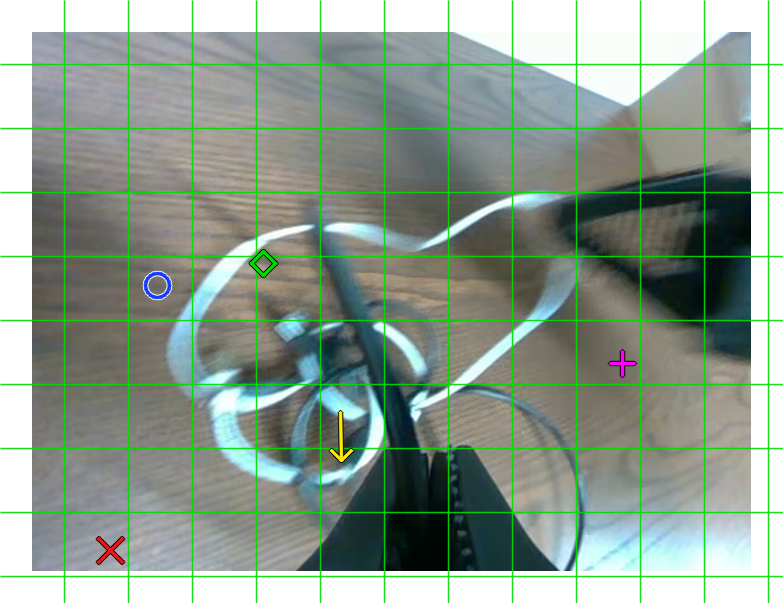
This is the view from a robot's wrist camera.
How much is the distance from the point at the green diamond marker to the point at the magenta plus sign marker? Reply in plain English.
I'd say 42.7 cm.
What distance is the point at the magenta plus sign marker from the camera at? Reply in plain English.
I'd say 54.7 cm.
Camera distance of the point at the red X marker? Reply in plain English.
It's about 22.9 cm away.
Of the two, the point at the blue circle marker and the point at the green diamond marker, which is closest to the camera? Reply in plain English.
The point at the blue circle marker is in front.
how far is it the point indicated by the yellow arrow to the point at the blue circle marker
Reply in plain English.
About 14.9 cm, straight-line.
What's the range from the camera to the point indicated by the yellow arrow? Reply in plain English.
Roughly 30.7 cm from the viewpoint.
